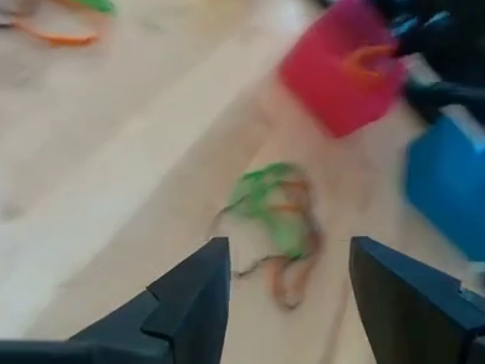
To get my fingers lined up with the shallow red plastic basket located at 341,72, which way and how far do I move sideways?
1) left: 8 cm
2) right: 8 cm
2)
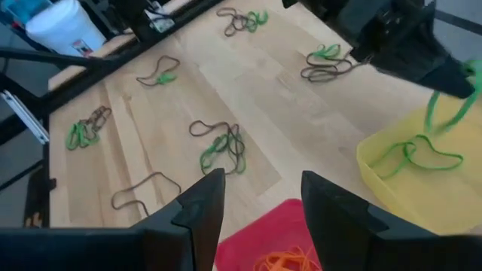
To get my fingers lined up with the yellow basket located at 434,198, which way and how far do I move sideways?
1) right: 23 cm
2) left: 23 cm
1)
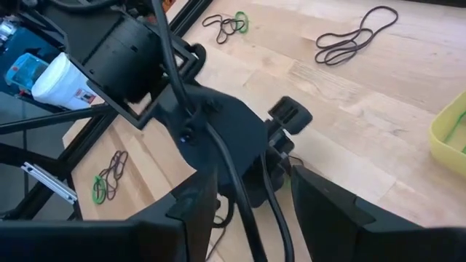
To get my fingers lined up with the yellow basket located at 453,124, which way and how far do I move sideways?
1) left: 24 cm
2) right: 24 cm
2)
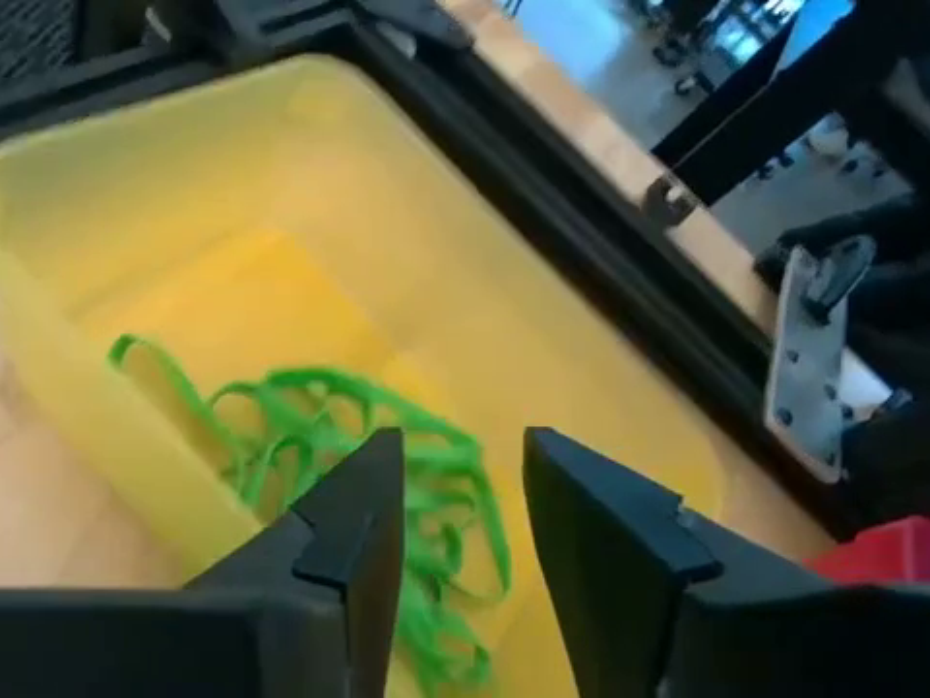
To get my fingers lined up with the yellow basket located at 241,222, which way and how far do I move sideways?
1) right: 7 cm
2) left: 7 cm
2)
